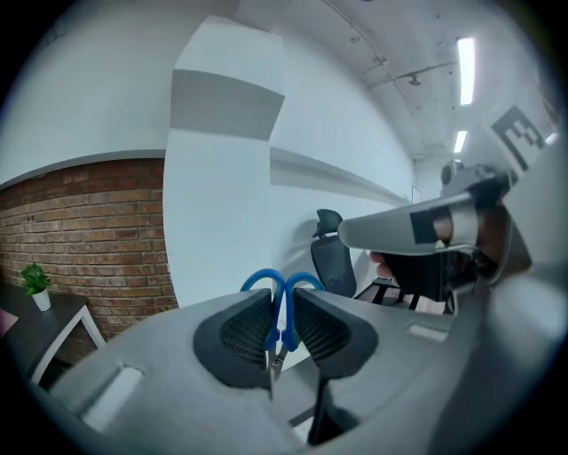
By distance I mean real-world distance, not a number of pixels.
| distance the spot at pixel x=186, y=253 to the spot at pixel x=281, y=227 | 55.0 cm |
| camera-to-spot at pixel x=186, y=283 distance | 42.5 cm |
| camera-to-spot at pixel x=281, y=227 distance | 84.4 cm |
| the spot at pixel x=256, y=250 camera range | 56.7 cm |
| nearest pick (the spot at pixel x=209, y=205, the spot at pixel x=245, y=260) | the spot at pixel x=209, y=205 |
